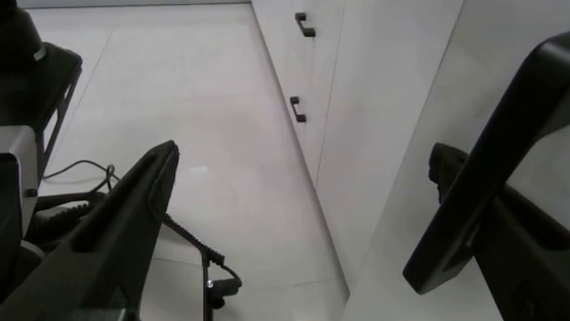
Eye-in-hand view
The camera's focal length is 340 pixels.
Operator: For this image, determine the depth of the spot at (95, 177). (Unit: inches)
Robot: 36 inches.
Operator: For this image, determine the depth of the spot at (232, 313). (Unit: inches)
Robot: 28 inches.
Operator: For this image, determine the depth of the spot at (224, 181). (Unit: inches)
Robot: 38 inches.
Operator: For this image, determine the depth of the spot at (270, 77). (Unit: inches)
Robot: 52 inches.
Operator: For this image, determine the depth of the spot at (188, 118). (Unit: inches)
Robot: 45 inches.
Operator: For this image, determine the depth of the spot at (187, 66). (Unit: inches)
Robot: 54 inches.
